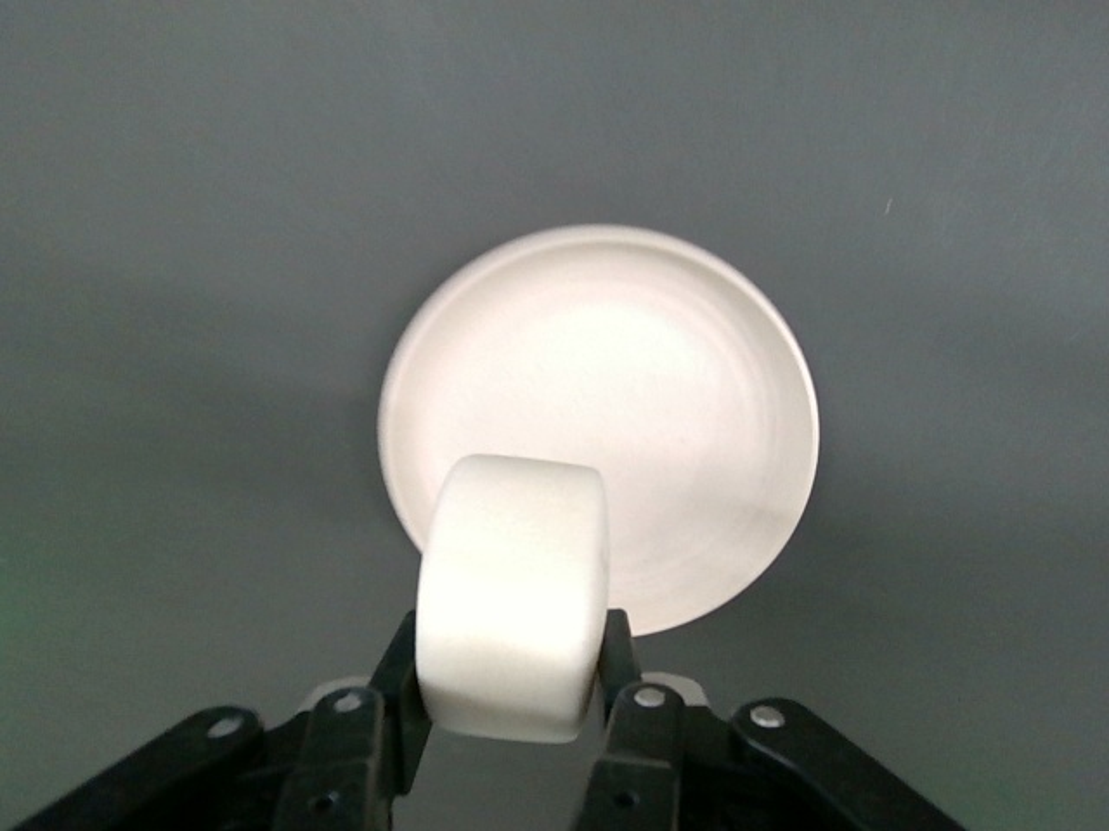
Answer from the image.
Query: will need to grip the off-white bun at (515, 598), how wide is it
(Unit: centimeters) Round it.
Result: 4 cm.
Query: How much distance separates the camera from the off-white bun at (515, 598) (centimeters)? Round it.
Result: 13 cm.
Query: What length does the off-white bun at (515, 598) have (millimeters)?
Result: 59 mm.
